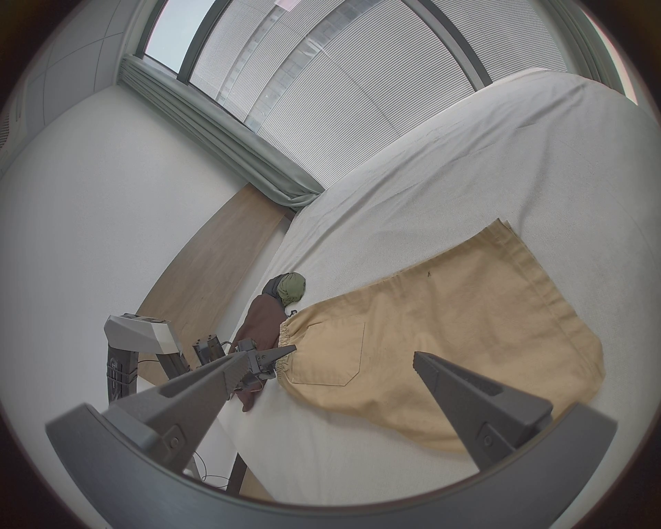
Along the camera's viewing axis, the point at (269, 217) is 129.8 cm out.
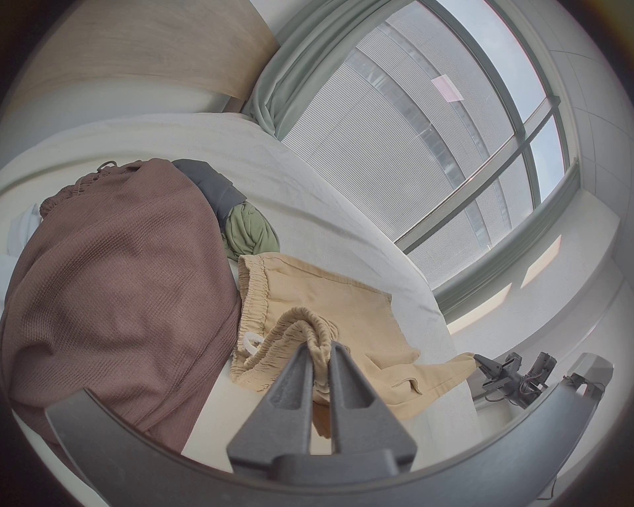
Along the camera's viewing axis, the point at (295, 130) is 98.6 cm out.
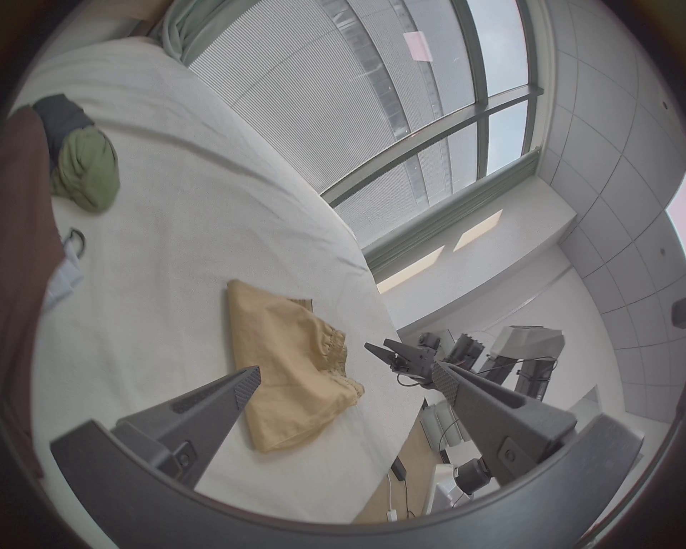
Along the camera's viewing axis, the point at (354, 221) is 167.3 cm out.
